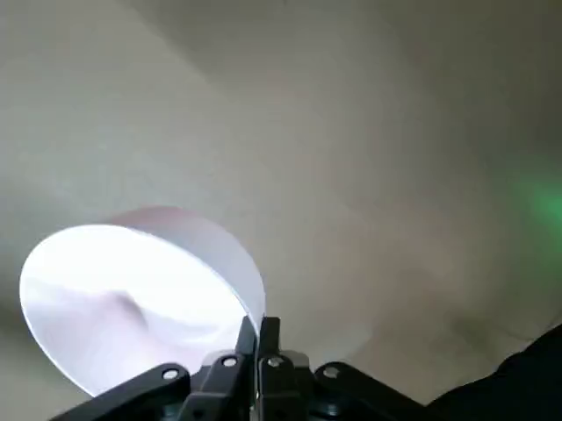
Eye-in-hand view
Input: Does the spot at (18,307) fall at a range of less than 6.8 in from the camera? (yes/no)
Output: No.
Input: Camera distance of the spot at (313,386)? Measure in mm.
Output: 102 mm.
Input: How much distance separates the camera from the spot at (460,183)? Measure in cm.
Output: 43.7 cm.
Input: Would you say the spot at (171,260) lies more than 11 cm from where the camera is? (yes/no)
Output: Yes.
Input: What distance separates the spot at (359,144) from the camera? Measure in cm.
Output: 38.6 cm.
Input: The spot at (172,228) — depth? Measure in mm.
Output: 131 mm.
